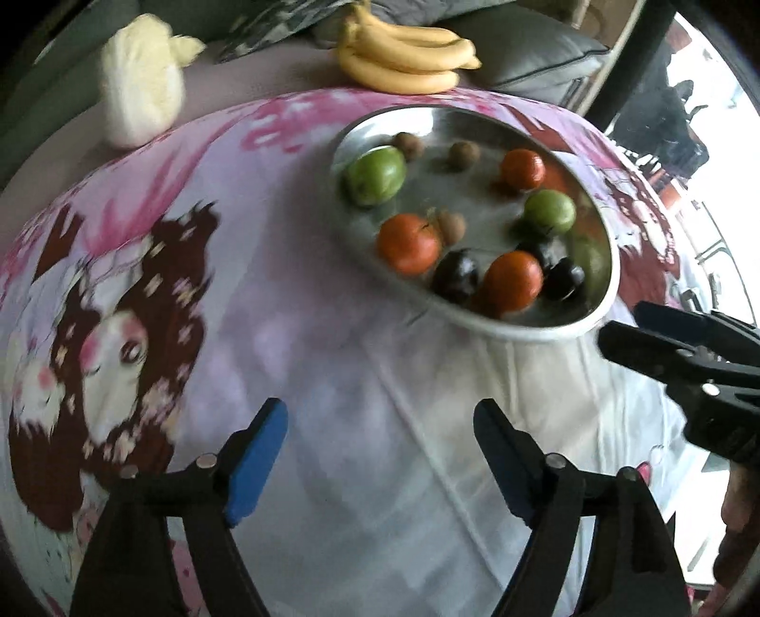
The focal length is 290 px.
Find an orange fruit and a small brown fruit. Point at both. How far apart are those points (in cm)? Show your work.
Orange fruit: pixel (407, 243), depth ~ 15.5 cm
Small brown fruit: pixel (410, 144), depth ~ 20.8 cm
Difference in the image plane ~ 10.7 cm
Depth difference = 20.8 - 15.5 = 5.3 cm
Total distance = sqrt(difference in the image plane**2 + depth difference**2) = sqrt(10.7**2 + 5.3**2) = 11.9 cm
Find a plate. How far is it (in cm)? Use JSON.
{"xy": [431, 185], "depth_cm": 21.2}
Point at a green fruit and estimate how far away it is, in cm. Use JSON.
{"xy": [375, 176], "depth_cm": 17.4}
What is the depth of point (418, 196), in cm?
20.6
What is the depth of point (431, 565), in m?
0.120
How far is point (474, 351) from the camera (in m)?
0.165
